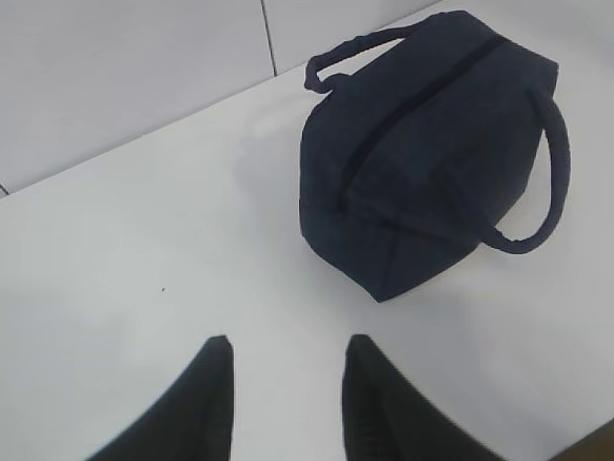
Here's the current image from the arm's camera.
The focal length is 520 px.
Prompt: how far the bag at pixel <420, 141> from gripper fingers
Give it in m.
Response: About 0.284 m from the bag at pixel <420, 141>.

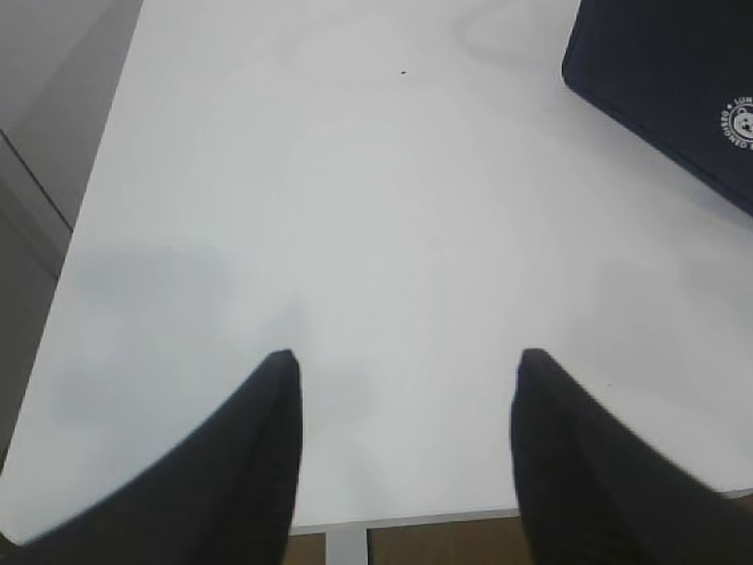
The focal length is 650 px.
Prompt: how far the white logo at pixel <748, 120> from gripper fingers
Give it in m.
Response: About 0.314 m from the white logo at pixel <748, 120>.

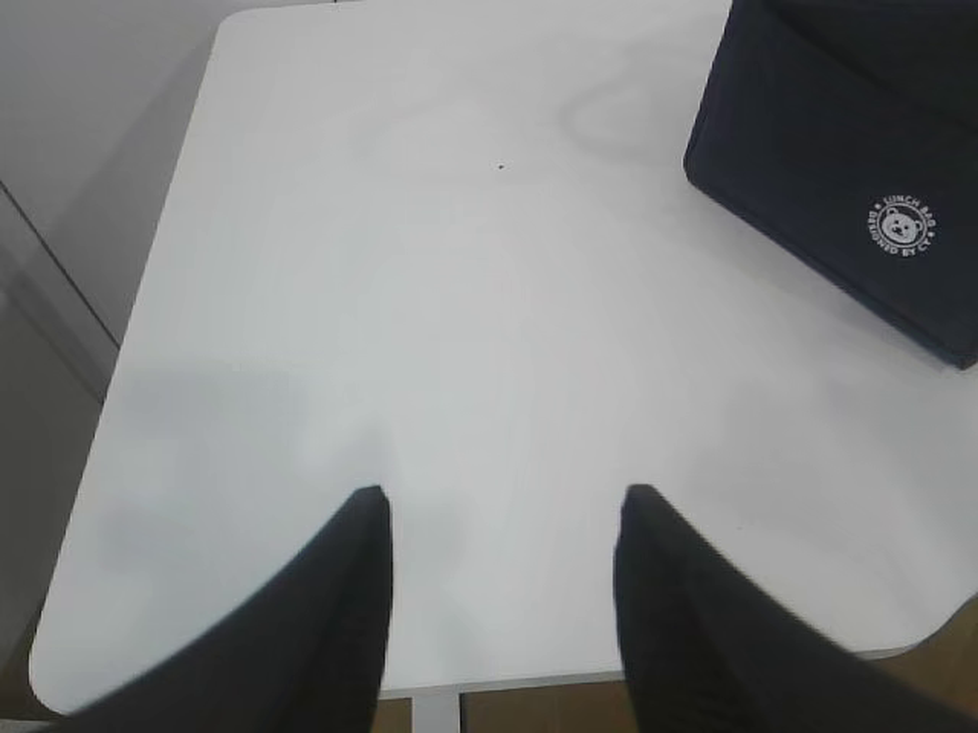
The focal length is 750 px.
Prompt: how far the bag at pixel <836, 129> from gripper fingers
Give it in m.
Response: About 0.315 m from the bag at pixel <836, 129>.

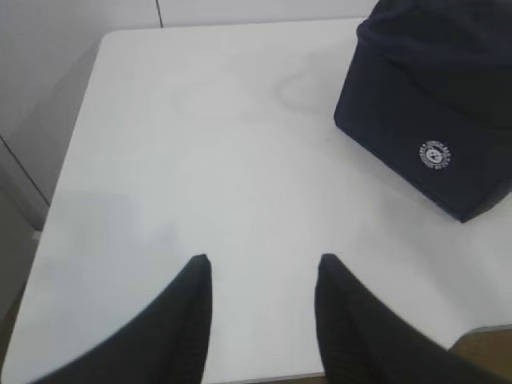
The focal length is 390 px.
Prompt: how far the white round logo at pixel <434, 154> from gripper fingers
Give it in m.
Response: About 0.321 m from the white round logo at pixel <434, 154>.

